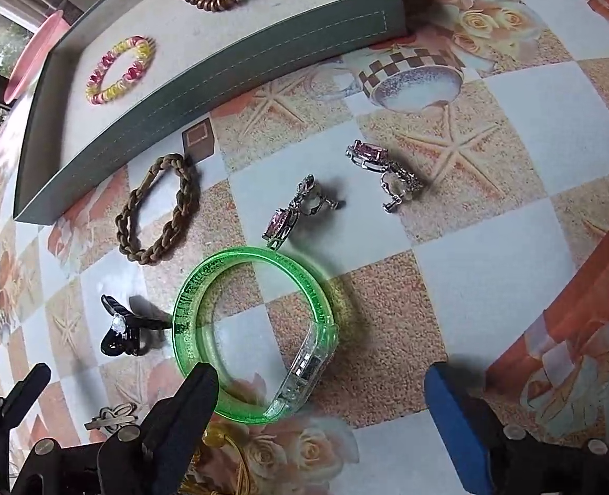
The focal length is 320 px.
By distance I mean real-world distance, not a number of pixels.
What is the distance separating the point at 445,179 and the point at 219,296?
0.367 ft

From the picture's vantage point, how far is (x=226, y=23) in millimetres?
167

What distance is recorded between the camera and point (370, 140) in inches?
5.25

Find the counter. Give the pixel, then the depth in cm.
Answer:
(565,145), 10.5 cm

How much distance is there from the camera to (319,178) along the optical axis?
13.8 centimetres

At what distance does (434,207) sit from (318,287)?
0.056m

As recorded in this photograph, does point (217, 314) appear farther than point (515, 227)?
Yes

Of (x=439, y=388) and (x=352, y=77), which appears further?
(x=352, y=77)

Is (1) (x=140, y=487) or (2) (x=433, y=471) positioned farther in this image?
(2) (x=433, y=471)

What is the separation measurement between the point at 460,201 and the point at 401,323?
5.4 cm

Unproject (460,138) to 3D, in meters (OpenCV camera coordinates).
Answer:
(0.065, -0.048, 0.121)

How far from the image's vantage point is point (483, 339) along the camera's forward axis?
0.354ft

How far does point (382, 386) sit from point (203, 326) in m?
0.086

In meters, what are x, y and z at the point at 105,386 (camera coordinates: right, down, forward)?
(-0.130, 0.084, 0.165)

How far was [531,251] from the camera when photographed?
106 mm

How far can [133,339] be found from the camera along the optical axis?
0.484 feet

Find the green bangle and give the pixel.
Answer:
(255, 329)

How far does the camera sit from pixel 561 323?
0.097 meters

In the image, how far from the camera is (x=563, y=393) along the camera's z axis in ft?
0.300
